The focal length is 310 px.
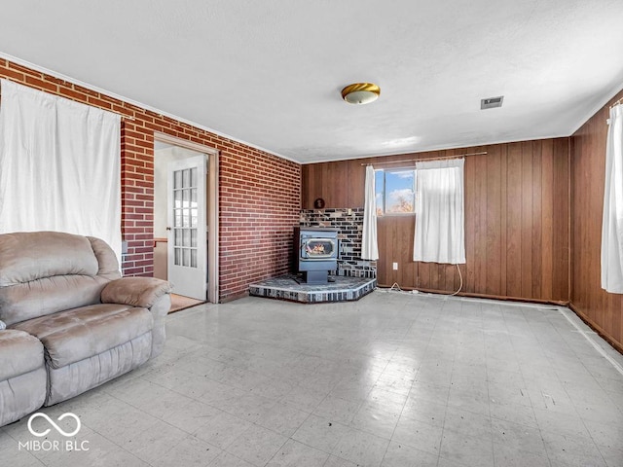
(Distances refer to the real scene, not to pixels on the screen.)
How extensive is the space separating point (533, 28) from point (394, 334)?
2.56m

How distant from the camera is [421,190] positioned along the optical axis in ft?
16.1

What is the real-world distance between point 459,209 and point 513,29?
304 centimetres

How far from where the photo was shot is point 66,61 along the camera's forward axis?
2352 mm

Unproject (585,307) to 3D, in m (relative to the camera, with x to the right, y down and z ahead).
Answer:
(3.08, 0.84, 3.53)

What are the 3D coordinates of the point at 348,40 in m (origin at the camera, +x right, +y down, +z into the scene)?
(0.24, -1.26, 2.05)

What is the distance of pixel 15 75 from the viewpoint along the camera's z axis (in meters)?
2.34

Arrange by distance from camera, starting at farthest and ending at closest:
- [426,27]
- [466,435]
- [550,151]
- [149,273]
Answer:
[550,151] → [149,273] → [426,27] → [466,435]

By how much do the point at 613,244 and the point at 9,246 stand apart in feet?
14.6

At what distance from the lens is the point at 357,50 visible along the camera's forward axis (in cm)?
216

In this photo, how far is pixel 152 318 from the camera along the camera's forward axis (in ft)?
7.56

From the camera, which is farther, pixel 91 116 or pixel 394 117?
pixel 394 117

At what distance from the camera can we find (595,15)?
1.79m

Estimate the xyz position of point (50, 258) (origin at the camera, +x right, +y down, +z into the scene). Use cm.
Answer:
(-185, 18, 222)

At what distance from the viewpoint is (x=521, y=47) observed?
2111 millimetres

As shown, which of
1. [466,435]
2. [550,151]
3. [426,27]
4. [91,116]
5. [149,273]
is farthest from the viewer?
[550,151]

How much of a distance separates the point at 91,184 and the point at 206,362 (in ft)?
6.15

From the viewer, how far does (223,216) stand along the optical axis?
426 cm

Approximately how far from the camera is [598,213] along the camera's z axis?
3.11 meters

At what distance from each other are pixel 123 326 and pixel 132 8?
6.28 ft

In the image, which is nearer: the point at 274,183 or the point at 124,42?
the point at 124,42

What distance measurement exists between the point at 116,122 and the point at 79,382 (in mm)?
2277

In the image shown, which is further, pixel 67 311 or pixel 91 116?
pixel 91 116
